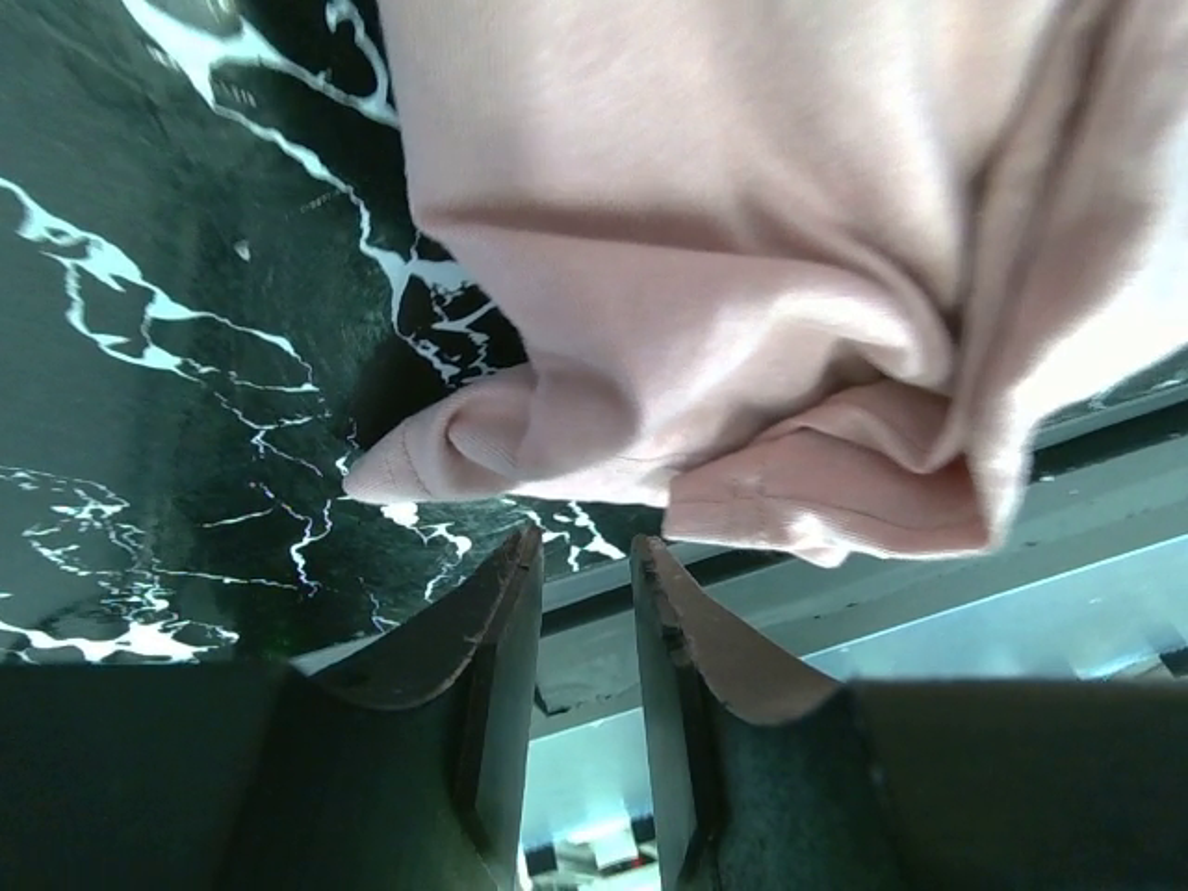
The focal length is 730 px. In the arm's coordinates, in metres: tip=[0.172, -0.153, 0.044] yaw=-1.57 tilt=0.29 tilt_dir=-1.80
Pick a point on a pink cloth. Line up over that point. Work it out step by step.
Pink cloth: pixel (806, 249)
Spot straight below the gripper: (566, 478)
Error right in the image ≈ 0.045 m
Error up in the image ≈ 0.052 m
Image right, in the arm's axes = (cos(yaw), sin(yaw)) = (cos(-1.57), sin(-1.57)) = (0.001, -1.000)
Image up, in the arm's axes = (-sin(yaw), cos(yaw)) = (1.000, 0.001)
Move = error right × image right + error up × image up = 0.045 × (0.001, -1.000) + 0.052 × (1.000, 0.001) = (0.052, -0.045) m
Goal = tip + move = (0.172, -0.153) + (0.052, -0.045) = (0.224, -0.198) m
Length of the move = √(0.052² + (-0.045)²) = 0.069 m
Lined up to begin with (within 0.02 m)? 0.069 ≥ 0.02, so no
